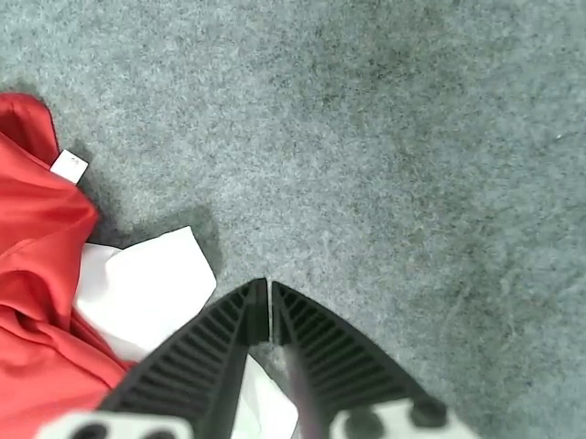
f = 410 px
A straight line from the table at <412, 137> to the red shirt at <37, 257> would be 19.4 cm long.
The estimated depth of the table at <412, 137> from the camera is 22.1 cm.
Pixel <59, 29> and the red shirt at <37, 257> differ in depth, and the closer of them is the red shirt at <37, 257>.
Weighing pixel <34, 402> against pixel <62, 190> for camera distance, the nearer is pixel <34, 402>.
